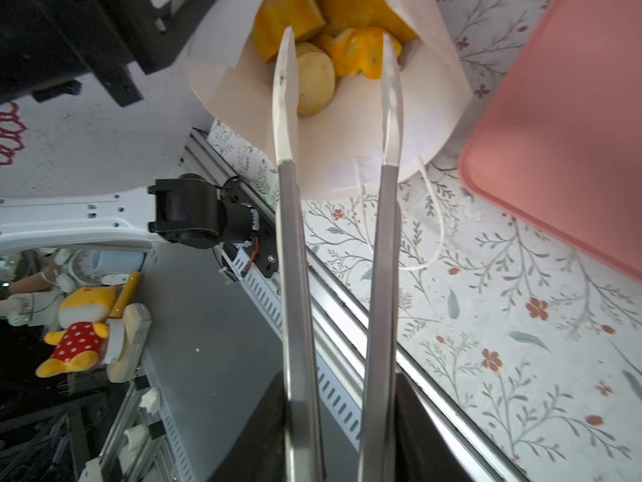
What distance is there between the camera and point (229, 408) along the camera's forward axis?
481 mm

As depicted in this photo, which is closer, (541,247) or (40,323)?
(541,247)

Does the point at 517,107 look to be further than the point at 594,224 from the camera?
Yes

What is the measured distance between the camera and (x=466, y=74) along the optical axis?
28.6cm

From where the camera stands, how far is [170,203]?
367 mm

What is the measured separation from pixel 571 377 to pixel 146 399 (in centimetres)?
74.1

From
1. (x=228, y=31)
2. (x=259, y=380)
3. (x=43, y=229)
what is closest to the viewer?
(x=228, y=31)

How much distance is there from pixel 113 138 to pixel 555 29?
2.360 feet

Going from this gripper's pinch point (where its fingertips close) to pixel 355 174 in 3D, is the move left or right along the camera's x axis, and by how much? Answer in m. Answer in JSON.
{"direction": "right", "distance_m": 0.031}

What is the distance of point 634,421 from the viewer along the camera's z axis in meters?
0.192

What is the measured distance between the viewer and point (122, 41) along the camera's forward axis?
0.146 meters

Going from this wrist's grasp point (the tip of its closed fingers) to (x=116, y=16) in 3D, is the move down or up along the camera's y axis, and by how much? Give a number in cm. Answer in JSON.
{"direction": "up", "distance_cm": 16.3}

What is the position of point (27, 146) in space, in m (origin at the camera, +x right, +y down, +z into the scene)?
(-0.505, -0.154, 0.506)

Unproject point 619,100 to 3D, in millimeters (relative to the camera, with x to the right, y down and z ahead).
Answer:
(254, -112, 205)

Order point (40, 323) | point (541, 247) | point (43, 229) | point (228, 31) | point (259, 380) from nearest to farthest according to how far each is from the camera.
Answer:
point (228, 31) → point (541, 247) → point (43, 229) → point (259, 380) → point (40, 323)

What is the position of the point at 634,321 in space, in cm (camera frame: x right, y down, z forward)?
(25.0, 6.0, 19.5)

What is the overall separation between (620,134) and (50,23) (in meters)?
0.383

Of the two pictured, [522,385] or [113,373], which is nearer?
[522,385]

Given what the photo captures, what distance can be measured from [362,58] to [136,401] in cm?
78.9

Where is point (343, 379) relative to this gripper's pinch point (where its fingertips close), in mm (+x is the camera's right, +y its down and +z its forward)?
(24, 119, 256)

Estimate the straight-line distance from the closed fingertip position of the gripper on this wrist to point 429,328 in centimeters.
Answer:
23.1

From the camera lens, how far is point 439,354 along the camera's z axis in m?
0.283

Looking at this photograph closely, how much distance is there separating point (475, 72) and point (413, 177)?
0.123 m

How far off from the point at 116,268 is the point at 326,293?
2.017 feet

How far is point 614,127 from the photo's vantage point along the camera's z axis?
8.13 inches

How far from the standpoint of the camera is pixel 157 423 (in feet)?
1.984

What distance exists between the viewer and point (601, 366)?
0.673ft
